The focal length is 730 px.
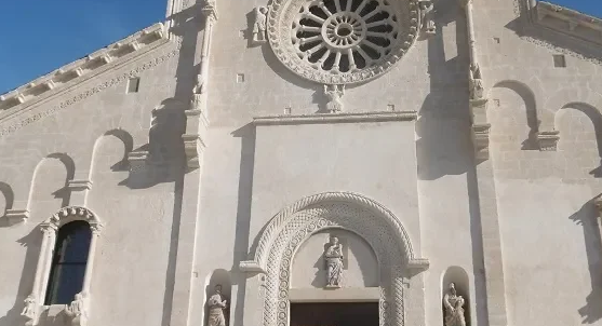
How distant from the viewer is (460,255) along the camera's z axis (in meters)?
15.9

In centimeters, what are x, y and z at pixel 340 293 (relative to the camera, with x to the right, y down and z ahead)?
(88, 285, 1605)

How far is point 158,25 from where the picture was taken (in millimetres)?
19766

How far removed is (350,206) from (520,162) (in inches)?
159

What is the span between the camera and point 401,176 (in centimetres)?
1680

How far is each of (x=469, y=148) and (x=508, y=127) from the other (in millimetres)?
1084

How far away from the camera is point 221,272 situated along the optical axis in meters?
16.7

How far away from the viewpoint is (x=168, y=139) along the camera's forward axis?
18.5 m

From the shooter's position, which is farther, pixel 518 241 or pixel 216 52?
pixel 216 52

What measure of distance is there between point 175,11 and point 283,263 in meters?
8.16

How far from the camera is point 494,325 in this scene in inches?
594

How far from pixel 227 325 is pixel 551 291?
7.01 m

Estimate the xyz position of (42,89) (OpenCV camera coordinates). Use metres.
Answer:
(-6.87, -1.97, 19.61)

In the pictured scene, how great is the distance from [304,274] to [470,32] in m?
7.29

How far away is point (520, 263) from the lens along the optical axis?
617 inches

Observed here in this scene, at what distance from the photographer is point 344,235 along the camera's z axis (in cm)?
1668

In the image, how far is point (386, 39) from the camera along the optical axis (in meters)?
19.3

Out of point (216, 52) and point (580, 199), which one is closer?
point (580, 199)

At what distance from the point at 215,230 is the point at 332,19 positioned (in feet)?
22.1

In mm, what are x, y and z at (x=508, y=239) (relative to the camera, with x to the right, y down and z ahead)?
(4552, 1671, 15917)
